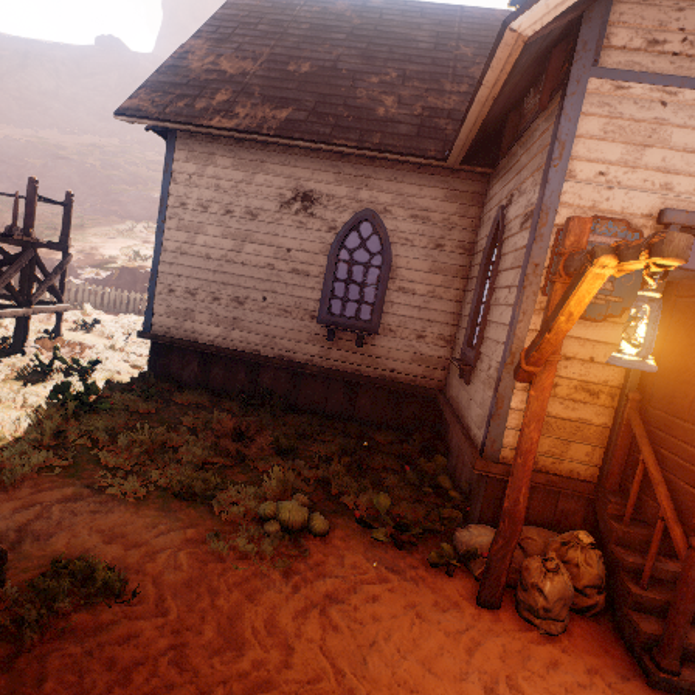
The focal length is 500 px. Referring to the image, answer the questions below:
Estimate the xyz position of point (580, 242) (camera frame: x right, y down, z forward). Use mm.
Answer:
(1837, -830, 4094)

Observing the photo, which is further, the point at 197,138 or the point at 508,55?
the point at 197,138

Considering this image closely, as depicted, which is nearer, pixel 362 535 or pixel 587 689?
pixel 587 689

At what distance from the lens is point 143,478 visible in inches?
217

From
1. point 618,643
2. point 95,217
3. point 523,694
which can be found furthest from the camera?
point 95,217

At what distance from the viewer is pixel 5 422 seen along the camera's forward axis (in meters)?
6.20

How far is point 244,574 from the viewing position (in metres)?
4.13

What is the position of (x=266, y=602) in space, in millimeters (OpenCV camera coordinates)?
(-650, 2004, 3841)

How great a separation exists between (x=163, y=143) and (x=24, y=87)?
1758cm

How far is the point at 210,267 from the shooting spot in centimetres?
953

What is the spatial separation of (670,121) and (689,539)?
380cm

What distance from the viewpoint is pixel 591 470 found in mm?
5403

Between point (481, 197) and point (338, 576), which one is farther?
point (481, 197)

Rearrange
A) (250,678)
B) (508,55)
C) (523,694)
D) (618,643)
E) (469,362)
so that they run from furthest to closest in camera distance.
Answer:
(469,362), (508,55), (618,643), (523,694), (250,678)

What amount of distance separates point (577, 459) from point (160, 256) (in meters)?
7.99

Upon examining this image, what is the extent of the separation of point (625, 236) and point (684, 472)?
228 centimetres

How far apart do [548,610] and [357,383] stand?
5.86 meters

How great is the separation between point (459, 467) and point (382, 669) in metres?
4.01

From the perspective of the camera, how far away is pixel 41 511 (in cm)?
443

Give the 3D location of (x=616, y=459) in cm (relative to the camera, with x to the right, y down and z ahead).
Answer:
(267, 113, 516)

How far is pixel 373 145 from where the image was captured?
28.3ft

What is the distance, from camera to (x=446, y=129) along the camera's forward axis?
9132 millimetres

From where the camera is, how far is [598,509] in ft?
17.2
